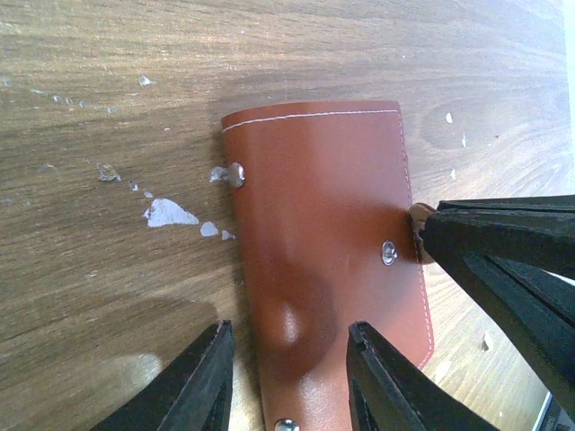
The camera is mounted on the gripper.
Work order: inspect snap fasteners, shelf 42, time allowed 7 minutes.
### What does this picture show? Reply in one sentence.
It shows a brown leather-looking case with metal snaps on a wooden surface, with black gripper fingers around it.

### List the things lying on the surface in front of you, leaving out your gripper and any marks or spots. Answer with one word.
Case

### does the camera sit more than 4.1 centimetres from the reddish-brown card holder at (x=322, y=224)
Yes

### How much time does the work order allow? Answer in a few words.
7 minutes

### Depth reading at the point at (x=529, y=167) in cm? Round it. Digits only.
30

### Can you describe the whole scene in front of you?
A reddish-brown, leather-looking case with pale stitching and metal snaps lies on a worn wooden surface. The surface has visible grain and a few whitish chips or spots. The black fingers of my gripper reach in from the bottom and the right.

